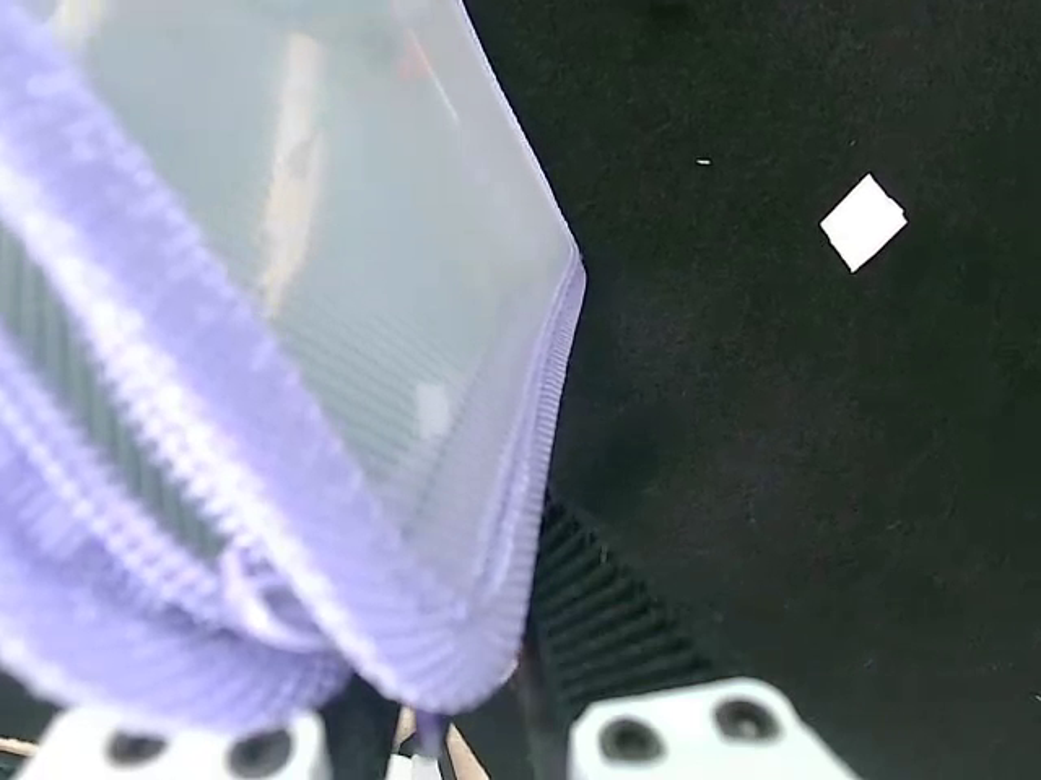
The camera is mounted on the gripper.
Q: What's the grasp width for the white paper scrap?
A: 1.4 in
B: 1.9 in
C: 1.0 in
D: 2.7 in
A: C
